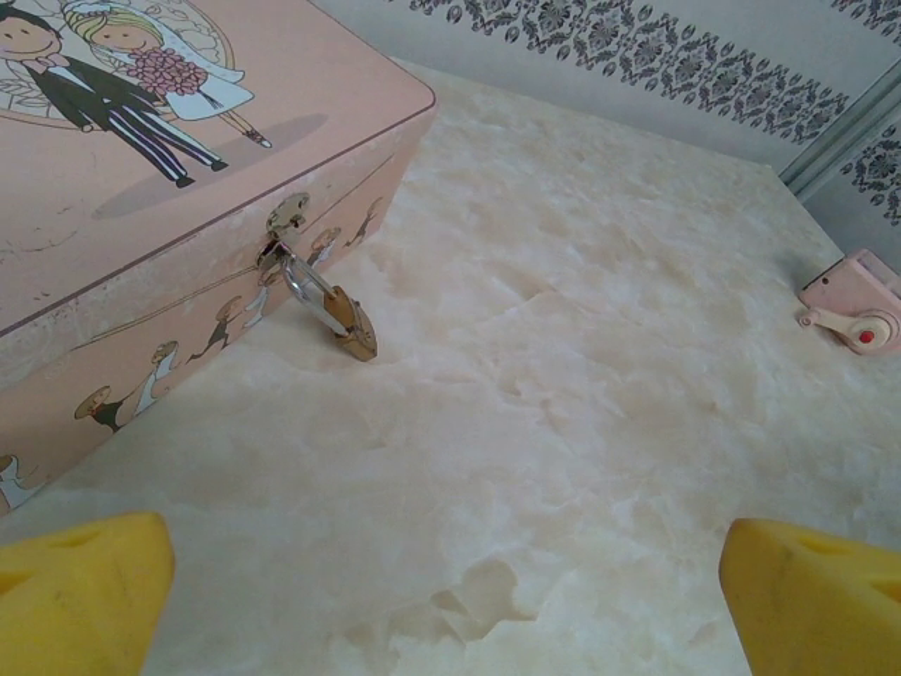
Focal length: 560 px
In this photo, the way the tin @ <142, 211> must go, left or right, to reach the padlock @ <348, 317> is right.
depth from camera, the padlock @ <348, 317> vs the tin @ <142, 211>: farther
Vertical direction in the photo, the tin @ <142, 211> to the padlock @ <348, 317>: down.
